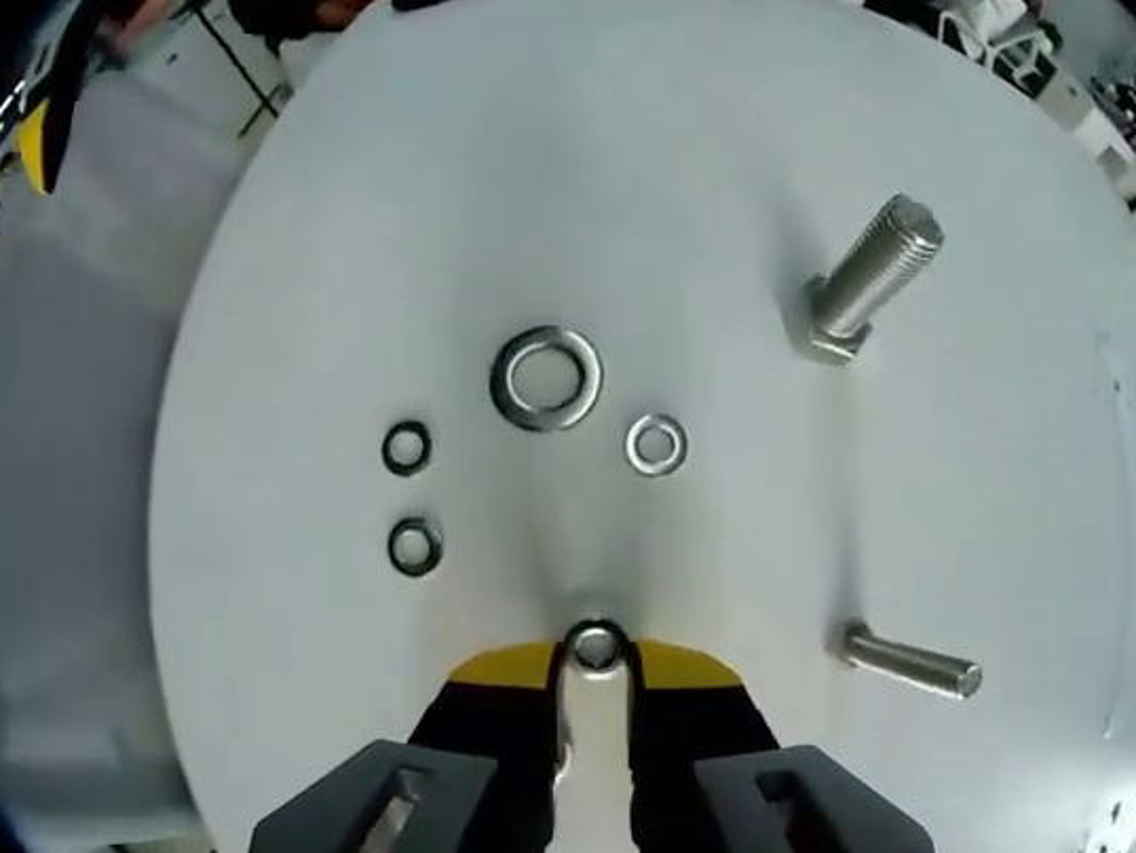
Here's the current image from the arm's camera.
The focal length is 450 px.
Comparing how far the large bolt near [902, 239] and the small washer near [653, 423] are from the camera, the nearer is the large bolt.
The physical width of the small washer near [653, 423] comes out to 0.020 m.
